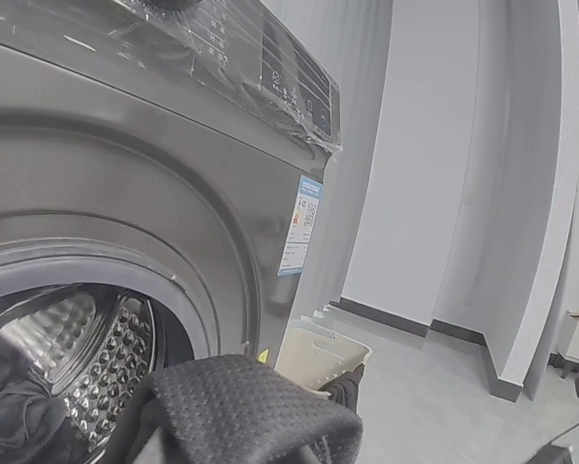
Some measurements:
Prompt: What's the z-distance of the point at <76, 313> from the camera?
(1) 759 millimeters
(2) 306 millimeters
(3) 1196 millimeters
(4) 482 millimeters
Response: (4)

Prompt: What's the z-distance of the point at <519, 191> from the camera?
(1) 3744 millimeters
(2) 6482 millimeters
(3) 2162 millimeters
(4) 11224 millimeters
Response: (3)

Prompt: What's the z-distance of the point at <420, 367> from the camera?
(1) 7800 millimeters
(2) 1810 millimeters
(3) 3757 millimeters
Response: (2)

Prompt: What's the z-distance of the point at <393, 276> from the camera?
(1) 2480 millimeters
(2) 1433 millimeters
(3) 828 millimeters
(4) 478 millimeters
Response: (1)

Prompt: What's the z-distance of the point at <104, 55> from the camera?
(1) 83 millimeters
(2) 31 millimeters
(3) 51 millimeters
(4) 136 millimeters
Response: (4)

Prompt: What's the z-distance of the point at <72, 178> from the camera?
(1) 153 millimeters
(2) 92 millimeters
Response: (1)

